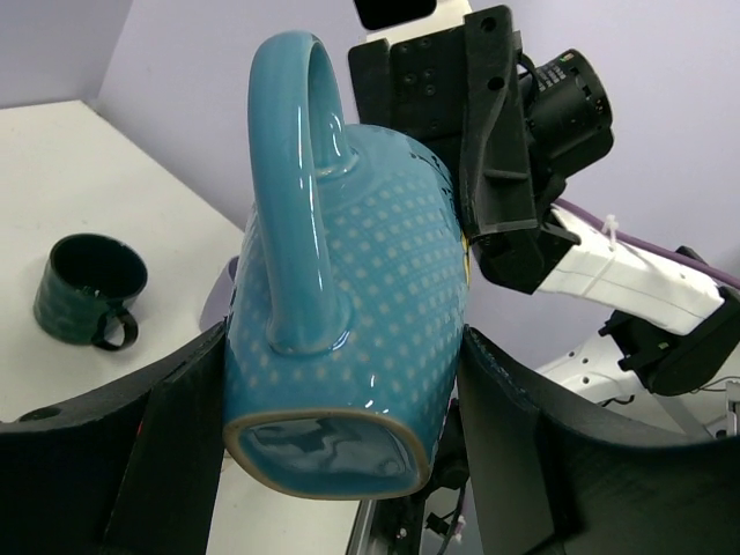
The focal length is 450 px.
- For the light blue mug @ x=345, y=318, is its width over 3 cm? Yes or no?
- yes
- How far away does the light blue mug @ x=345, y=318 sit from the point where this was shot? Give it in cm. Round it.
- approx. 11 cm
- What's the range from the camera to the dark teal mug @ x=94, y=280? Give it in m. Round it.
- approx. 0.50 m
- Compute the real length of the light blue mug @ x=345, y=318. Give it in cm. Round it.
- approx. 12 cm
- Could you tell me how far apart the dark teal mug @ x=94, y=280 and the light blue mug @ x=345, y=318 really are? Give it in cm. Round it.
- approx. 49 cm
